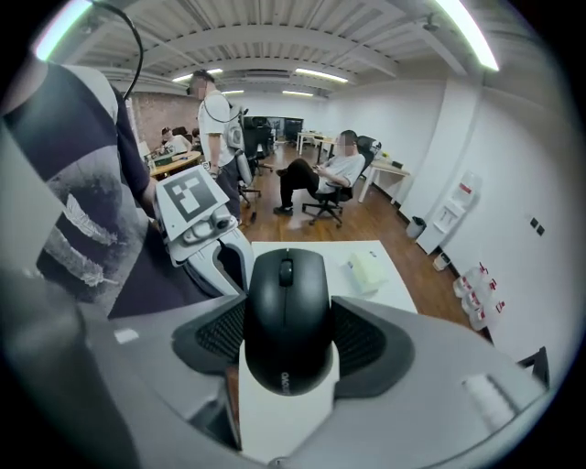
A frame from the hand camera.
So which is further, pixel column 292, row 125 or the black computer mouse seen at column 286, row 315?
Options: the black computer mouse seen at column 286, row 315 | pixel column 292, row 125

pixel column 292, row 125

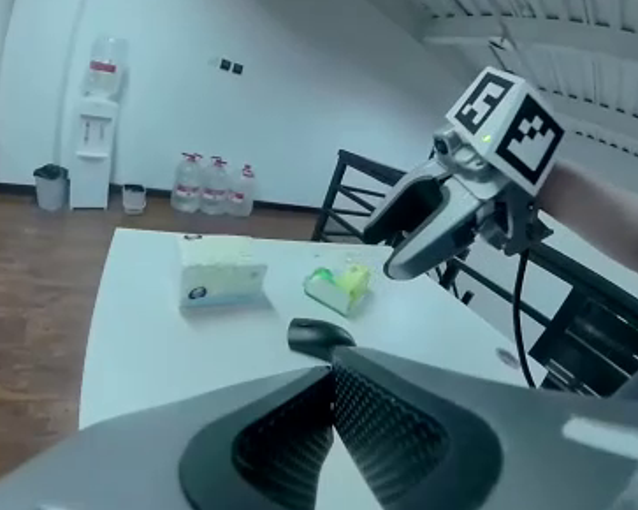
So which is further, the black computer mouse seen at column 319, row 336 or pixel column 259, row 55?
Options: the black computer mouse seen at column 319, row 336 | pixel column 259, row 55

pixel column 259, row 55

